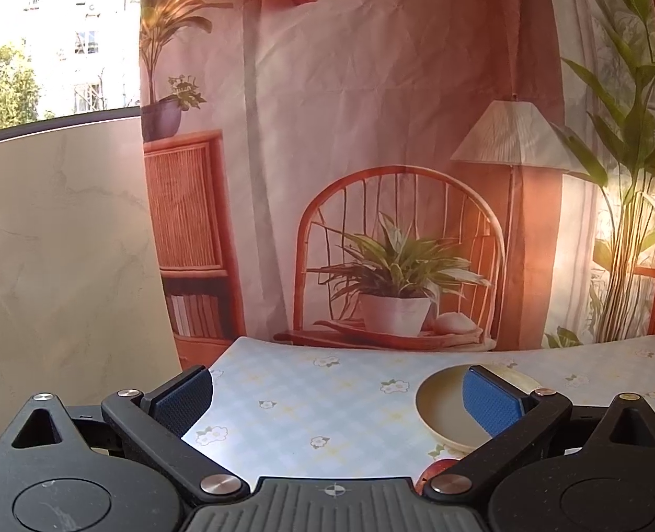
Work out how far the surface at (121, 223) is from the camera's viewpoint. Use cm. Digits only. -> 92.0
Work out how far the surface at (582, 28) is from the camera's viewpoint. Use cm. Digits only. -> 52.1
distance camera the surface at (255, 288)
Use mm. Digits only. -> 799
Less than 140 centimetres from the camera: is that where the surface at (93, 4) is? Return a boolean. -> false
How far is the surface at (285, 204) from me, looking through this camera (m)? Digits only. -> 0.733
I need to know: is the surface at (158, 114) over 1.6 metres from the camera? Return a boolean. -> false
